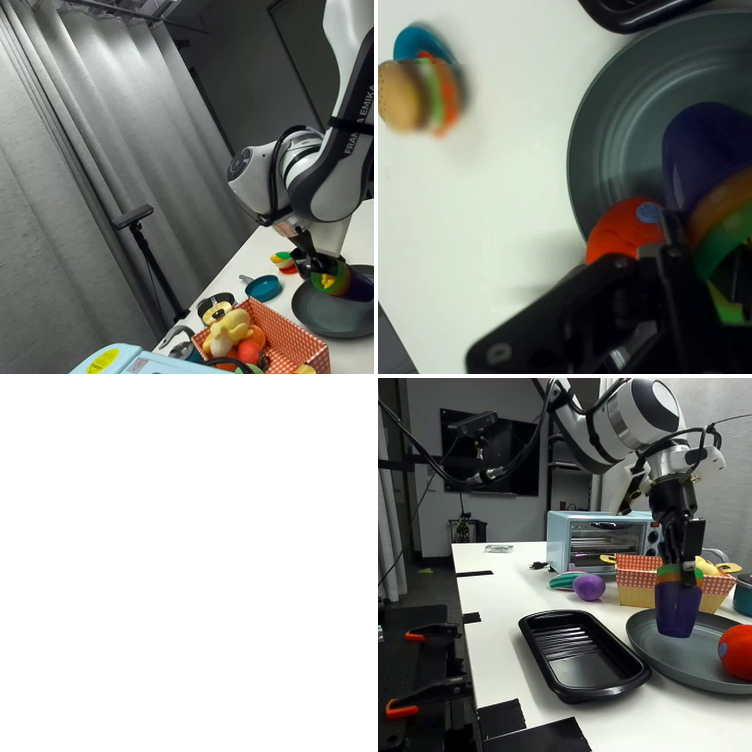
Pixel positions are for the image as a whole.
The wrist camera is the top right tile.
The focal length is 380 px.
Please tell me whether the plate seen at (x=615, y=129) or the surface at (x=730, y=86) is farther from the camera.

the plate seen at (x=615, y=129)

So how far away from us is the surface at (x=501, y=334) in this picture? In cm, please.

approx. 9.4 centimetres

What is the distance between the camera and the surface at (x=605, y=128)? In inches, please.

approx. 11.6 inches

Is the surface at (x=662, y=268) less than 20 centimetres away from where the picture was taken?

yes

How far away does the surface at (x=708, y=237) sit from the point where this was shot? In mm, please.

approx. 131 millimetres

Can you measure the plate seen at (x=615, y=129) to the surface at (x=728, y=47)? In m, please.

approx. 0.103 metres

